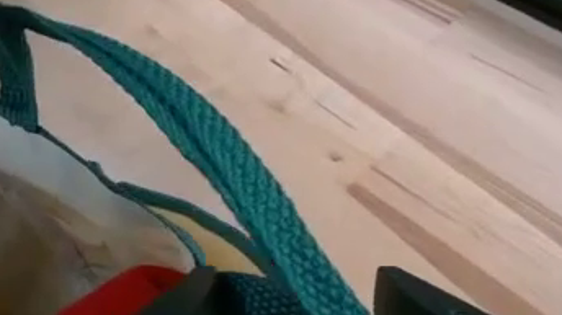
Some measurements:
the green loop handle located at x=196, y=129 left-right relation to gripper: Left
